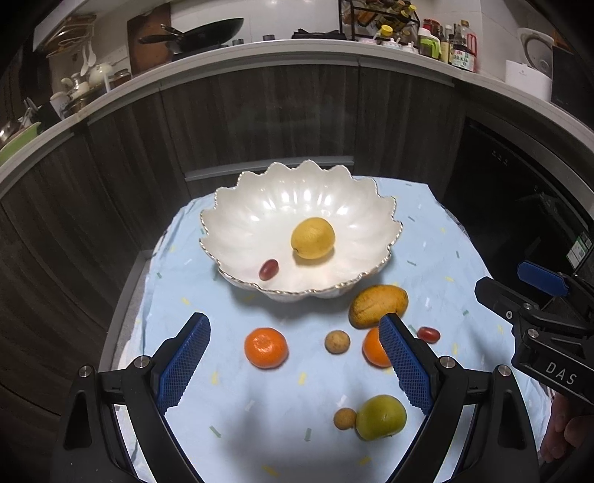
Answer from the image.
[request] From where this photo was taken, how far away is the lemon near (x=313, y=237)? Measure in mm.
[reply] 291 mm
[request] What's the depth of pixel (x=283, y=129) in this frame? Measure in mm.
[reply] 621 mm
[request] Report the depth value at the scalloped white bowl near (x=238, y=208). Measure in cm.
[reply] 37.1 cm
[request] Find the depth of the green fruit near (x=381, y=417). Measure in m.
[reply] 0.149 m
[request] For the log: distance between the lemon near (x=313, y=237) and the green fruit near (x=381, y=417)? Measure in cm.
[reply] 22.2 cm
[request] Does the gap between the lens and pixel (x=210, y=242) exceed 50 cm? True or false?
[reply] false
